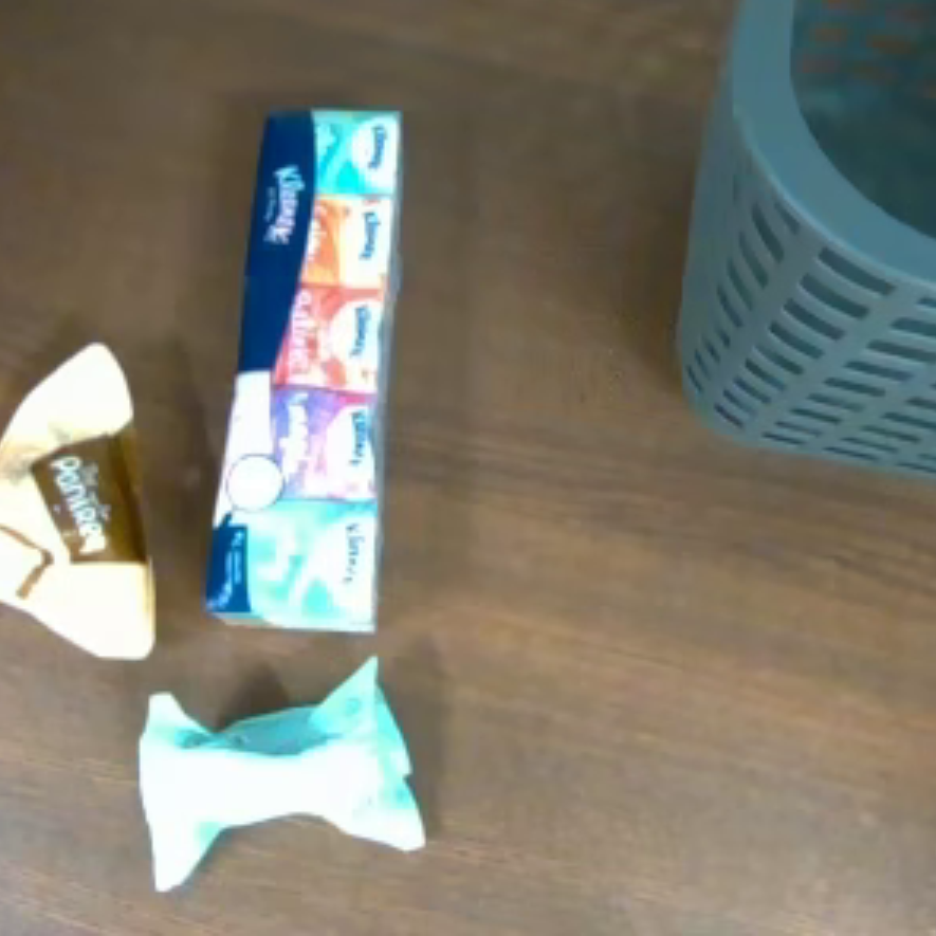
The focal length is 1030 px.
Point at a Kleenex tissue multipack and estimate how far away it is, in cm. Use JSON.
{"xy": [309, 363], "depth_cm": 49.3}
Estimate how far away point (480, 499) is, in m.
0.533
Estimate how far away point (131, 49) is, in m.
0.624
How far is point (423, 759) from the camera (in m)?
0.484
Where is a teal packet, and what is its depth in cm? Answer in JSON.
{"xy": [283, 769], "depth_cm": 43.0}
